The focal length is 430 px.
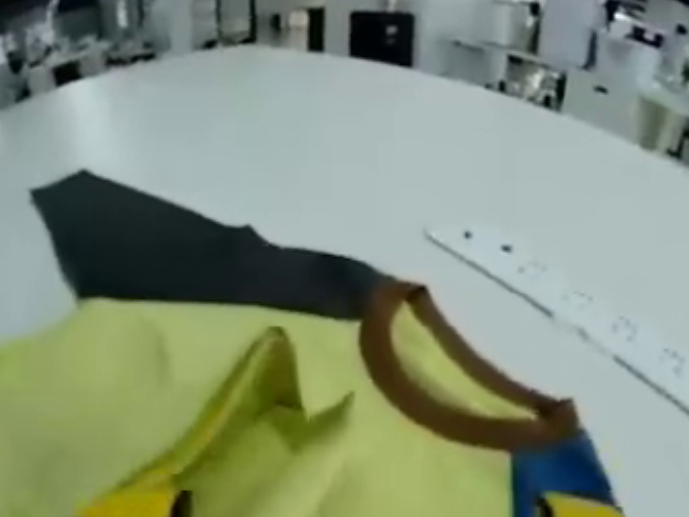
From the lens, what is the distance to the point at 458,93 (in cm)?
86.0

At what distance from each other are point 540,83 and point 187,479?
11.081ft

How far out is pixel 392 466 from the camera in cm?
18.0

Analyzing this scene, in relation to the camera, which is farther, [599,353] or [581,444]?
[599,353]

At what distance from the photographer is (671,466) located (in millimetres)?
166

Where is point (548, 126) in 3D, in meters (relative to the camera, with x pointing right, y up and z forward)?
(0.373, 0.251, 0.706)

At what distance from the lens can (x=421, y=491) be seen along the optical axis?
16.9 centimetres

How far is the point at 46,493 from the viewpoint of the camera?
15.0 centimetres

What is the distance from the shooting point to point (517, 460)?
17.9cm

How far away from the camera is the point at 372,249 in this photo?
33.5 centimetres

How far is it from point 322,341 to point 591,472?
16.6cm

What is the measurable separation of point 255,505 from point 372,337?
4.79 inches

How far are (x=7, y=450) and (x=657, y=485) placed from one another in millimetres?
353

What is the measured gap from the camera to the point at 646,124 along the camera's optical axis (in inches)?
72.67

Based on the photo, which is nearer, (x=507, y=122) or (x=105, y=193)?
(x=105, y=193)

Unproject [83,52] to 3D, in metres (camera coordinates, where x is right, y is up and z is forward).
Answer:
(-3.160, 2.573, 4.094)

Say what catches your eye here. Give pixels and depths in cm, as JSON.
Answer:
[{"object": "white ruler-like strip", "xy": [601, 327], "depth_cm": 26.2}]

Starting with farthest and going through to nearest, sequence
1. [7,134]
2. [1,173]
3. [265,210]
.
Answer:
[7,134], [1,173], [265,210]
